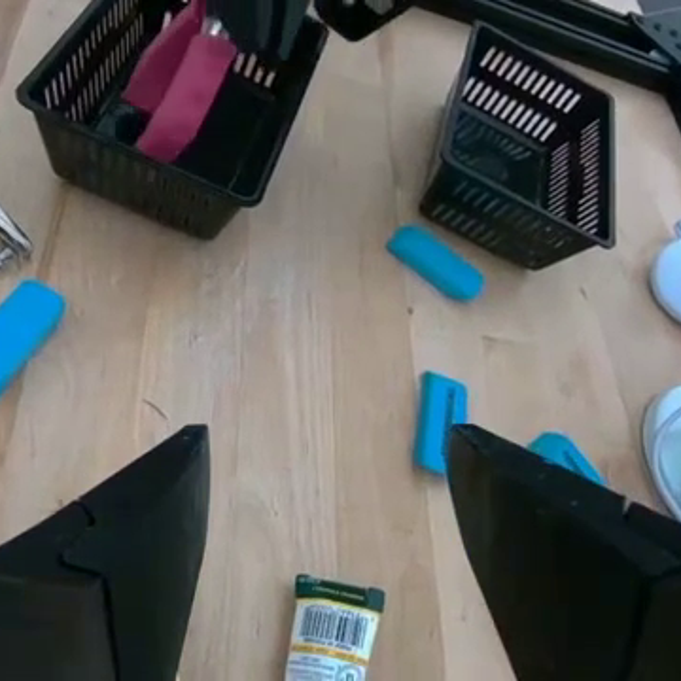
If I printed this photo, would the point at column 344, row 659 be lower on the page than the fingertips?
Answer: yes
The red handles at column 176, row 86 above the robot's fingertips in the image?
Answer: yes
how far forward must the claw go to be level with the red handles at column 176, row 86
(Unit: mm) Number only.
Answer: 198
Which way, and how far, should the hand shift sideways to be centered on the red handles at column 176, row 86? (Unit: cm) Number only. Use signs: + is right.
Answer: -5.3
